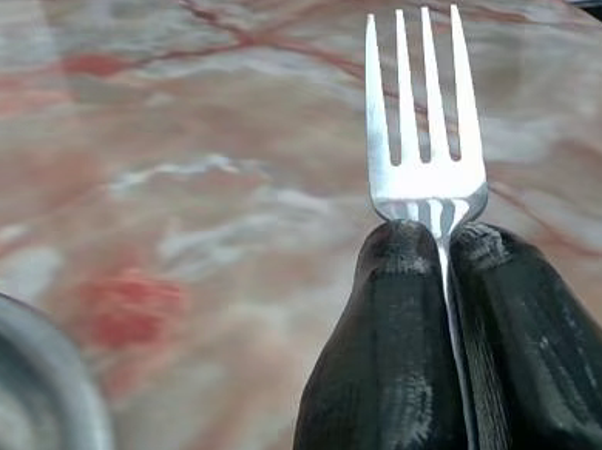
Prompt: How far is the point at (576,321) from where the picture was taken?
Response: 6.6 cm

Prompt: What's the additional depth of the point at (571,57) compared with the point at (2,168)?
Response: 8.7 cm

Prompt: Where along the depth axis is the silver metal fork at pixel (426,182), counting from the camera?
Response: 12.0 cm

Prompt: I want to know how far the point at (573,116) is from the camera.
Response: 34.6 cm

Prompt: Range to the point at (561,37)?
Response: 46.2 cm

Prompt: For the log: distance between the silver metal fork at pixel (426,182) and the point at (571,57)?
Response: 36.5 cm

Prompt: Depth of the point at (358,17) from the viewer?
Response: 52.1 cm

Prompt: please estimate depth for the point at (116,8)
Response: 58.8 cm

